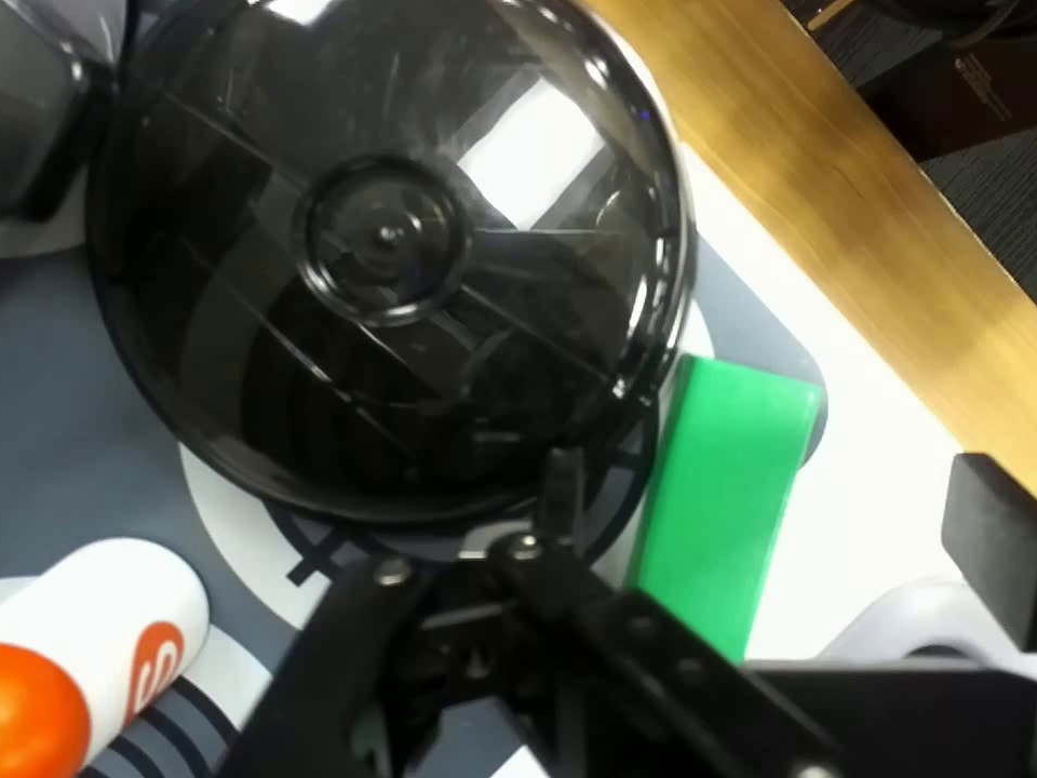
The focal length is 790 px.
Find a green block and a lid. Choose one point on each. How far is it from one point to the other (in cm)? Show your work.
Green block: at (745, 412), depth ≈ 16.7 cm
Lid: at (390, 228), depth ≈ 15.4 cm
Difference in the image plane ≈ 8.0 cm
Depth difference = 16.7 − 15.4 = 1.3 cm
Distance = √(difference in the image plane² + depth difference²) = √(8.0² + 1.3²) = 8.1 cm
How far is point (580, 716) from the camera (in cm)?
9.9
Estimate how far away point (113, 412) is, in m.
0.17
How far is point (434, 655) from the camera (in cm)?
11.2
